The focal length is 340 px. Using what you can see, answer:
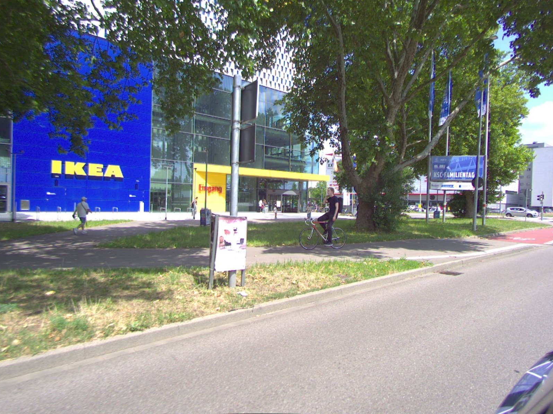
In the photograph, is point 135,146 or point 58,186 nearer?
point 58,186

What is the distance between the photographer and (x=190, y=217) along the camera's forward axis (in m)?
29.8

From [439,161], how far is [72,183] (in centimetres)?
2862

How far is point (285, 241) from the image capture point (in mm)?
12017

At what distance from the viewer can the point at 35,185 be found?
2695 cm

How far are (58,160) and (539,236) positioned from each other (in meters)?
33.2

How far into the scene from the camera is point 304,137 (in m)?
18.2

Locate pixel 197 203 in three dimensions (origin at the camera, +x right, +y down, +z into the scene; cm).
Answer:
(-856, -34, 3657)

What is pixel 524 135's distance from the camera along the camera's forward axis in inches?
1436

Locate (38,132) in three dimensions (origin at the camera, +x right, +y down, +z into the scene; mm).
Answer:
(-19326, -5824, 27015)

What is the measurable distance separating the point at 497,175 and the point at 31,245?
39.4 metres

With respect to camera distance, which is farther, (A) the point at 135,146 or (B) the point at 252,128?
(A) the point at 135,146

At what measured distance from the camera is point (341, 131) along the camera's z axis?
15621 millimetres

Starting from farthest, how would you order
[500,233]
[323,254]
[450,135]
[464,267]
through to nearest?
[450,135] → [500,233] → [323,254] → [464,267]

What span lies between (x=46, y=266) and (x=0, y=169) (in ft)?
79.7

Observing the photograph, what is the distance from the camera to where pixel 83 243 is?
1188 cm

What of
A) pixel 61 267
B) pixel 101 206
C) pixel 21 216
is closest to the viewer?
pixel 61 267

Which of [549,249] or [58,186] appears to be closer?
[549,249]

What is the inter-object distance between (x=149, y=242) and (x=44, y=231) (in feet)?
25.2

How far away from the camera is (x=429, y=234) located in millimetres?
14698

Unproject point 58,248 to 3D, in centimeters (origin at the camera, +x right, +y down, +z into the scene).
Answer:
(-698, 127, 1073)

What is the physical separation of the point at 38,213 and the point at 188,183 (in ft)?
44.9

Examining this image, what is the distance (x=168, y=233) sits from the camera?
16011 millimetres
